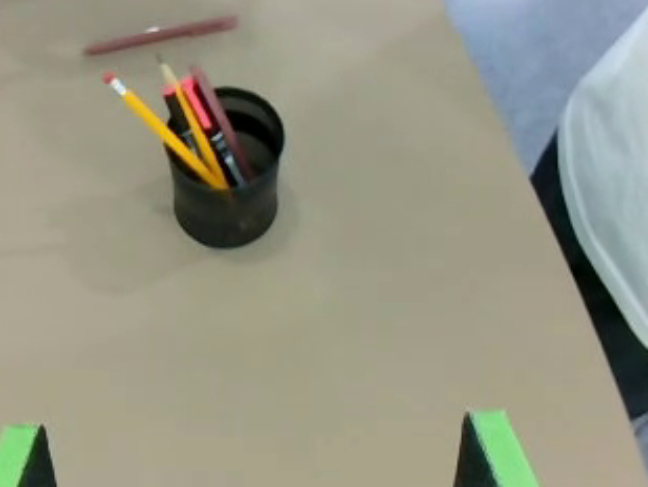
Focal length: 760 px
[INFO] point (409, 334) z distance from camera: 57 centimetres
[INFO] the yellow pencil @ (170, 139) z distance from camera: 49 centimetres
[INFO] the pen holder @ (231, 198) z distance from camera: 51 centimetres
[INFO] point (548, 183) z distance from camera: 83 centimetres
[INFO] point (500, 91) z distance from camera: 187 centimetres
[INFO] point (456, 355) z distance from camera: 57 centimetres
